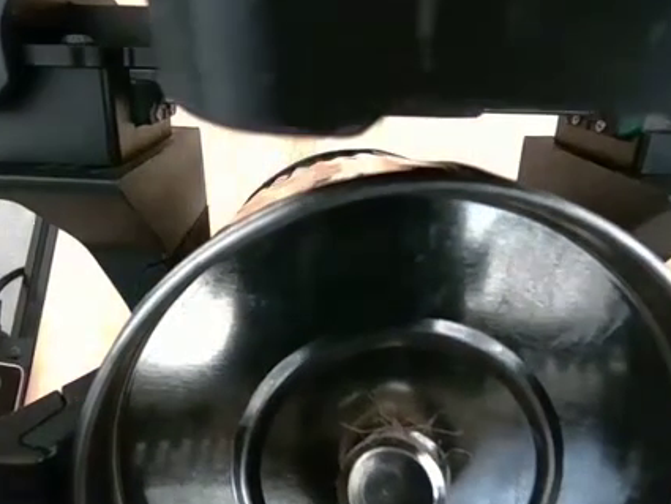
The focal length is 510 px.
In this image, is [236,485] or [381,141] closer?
[236,485]

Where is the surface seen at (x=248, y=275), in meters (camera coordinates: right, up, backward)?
(-0.011, -0.003, -0.065)

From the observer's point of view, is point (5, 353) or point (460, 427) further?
point (5, 353)

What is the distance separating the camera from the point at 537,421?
6.9cm

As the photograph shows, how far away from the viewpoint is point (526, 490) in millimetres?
70

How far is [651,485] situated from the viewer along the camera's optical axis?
0.070 meters

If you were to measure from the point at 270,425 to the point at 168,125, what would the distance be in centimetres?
6.1

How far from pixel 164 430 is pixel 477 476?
4.3 cm

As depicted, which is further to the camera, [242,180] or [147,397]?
[242,180]

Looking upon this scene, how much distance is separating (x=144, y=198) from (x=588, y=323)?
6.8cm

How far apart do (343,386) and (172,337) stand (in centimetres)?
2.4

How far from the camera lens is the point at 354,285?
0.067 m

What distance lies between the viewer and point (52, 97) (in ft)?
0.239

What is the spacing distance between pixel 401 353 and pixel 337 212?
0.069 feet

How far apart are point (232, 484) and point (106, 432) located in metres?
0.019

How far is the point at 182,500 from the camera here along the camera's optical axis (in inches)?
2.80

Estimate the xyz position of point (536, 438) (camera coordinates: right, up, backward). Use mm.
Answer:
(27, -25, -69)

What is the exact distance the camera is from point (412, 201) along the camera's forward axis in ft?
0.207

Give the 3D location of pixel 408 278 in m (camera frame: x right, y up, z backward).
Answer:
(0.009, -0.003, -0.067)

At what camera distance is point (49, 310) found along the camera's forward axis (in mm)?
337

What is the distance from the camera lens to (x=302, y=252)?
0.065m
